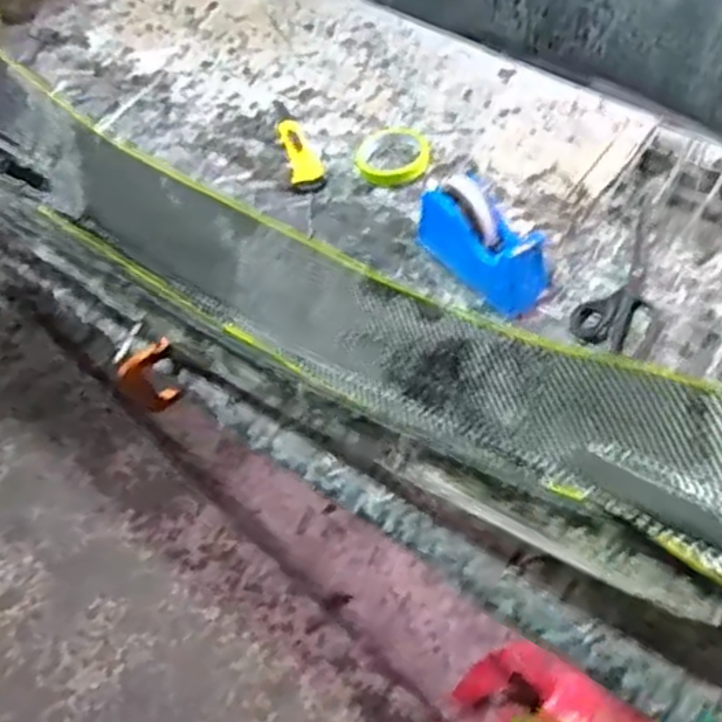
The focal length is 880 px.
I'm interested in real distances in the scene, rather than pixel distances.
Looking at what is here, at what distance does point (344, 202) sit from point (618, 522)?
0.583 m

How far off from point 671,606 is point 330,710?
1046 millimetres

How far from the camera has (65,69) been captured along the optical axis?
1.409 m

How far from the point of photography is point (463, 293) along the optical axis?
0.966m

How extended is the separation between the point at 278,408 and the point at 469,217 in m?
0.282

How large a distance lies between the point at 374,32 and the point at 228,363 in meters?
0.639

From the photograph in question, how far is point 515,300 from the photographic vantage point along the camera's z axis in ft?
2.982

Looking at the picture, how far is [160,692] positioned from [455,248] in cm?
106.9

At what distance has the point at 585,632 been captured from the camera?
739 mm

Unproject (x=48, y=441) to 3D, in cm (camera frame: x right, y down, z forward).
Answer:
(-65.0, 15.6, 201.0)

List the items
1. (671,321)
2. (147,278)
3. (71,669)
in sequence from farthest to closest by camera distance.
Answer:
(71,669) > (147,278) > (671,321)

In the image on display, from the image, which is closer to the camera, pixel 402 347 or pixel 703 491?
pixel 703 491

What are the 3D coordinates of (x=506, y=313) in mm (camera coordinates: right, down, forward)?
(154, -52, 910)

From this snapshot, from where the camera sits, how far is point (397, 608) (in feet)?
5.241

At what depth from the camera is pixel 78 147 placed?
1.054m

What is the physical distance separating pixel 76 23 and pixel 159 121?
1.128 ft

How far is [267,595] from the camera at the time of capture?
168.1 centimetres

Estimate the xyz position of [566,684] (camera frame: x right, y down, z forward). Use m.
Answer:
(0.284, 0.430, 1.236)

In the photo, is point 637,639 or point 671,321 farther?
point 671,321

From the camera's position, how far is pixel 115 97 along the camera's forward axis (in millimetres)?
1353

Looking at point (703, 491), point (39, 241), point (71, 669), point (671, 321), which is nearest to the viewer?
point (703, 491)

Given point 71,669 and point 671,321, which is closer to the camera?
point 671,321

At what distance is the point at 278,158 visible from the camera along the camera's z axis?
3.891ft
